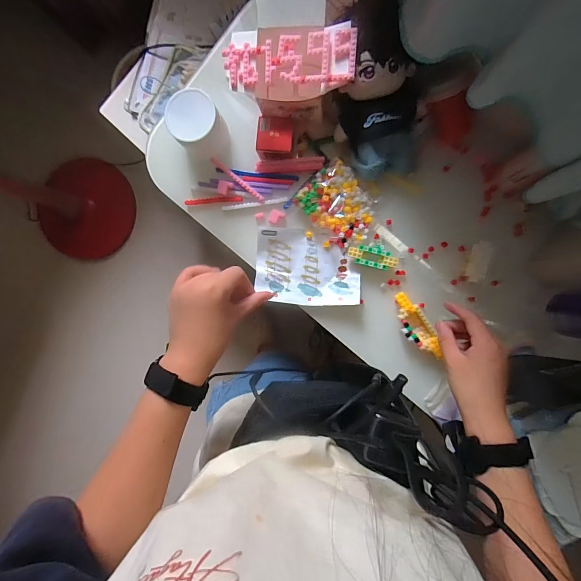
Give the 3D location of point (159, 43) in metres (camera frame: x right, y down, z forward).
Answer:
(-0.288, -0.545, 0.714)

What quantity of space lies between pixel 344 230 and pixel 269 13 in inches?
11.88

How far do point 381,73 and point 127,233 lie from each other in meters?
1.25

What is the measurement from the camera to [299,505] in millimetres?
225

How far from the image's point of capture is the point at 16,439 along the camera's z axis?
60.00 inches

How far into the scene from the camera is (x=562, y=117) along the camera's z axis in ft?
1.13

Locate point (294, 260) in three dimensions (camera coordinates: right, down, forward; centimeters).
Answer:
(0.6, -5.0, 52.3)

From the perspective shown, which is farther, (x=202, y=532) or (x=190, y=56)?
(x=190, y=56)

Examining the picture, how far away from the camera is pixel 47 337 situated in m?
1.53

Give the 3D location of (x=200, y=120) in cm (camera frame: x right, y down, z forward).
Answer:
(-13.1, -24.7, 47.1)

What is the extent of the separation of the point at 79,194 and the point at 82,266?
326 mm

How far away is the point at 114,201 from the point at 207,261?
1.417 feet

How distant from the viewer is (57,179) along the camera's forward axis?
1214 millimetres

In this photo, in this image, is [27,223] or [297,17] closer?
[297,17]

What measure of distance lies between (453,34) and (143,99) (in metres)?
0.64

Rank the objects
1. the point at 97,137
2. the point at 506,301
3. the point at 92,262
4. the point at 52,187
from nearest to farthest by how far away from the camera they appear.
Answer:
1. the point at 506,301
2. the point at 52,187
3. the point at 92,262
4. the point at 97,137

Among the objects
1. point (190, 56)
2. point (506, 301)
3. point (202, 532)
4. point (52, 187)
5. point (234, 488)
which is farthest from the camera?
point (52, 187)

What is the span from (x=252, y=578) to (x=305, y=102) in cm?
49.8

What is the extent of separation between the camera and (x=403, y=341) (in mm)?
517

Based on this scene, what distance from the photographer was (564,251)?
1.410 feet

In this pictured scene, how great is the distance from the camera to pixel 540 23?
0.32 meters

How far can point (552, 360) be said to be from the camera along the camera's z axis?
0.40 m

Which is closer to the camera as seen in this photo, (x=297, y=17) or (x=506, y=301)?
(x=297, y=17)
